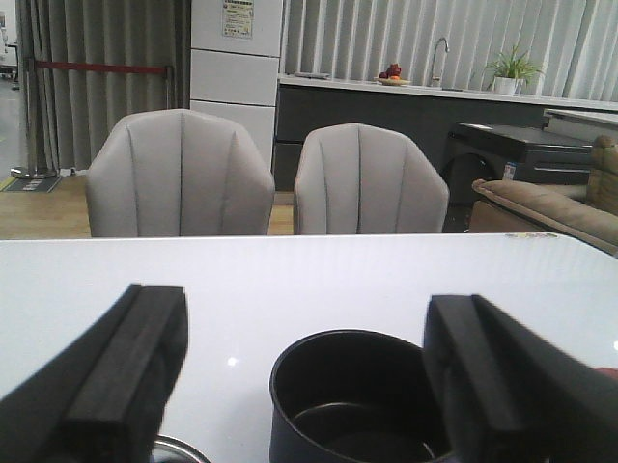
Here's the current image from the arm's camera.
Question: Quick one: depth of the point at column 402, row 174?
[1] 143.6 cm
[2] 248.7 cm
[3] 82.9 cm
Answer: [1] 143.6 cm

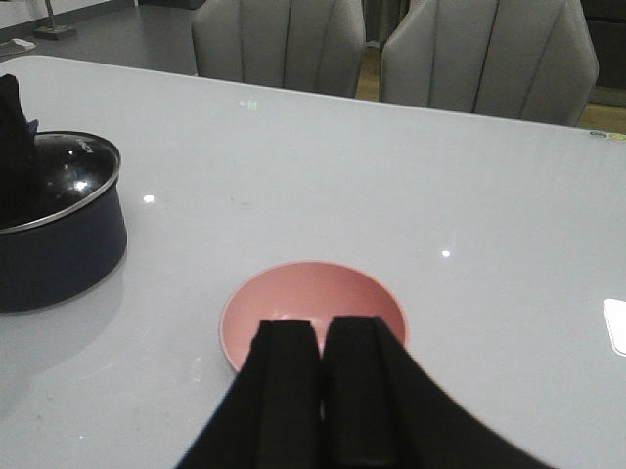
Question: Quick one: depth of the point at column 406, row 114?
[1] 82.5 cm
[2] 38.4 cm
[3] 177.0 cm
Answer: [1] 82.5 cm

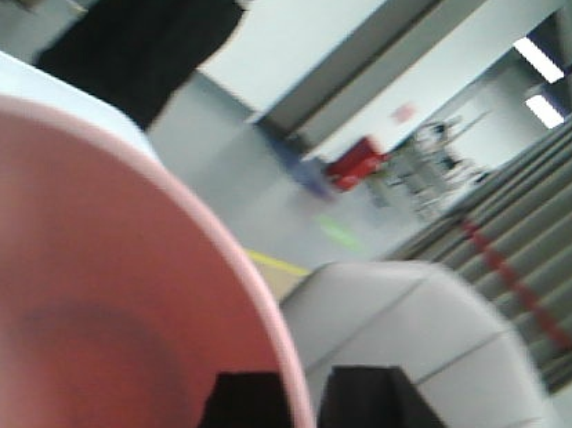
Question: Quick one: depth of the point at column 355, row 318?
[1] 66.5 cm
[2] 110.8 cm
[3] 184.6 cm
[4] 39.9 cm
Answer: [2] 110.8 cm

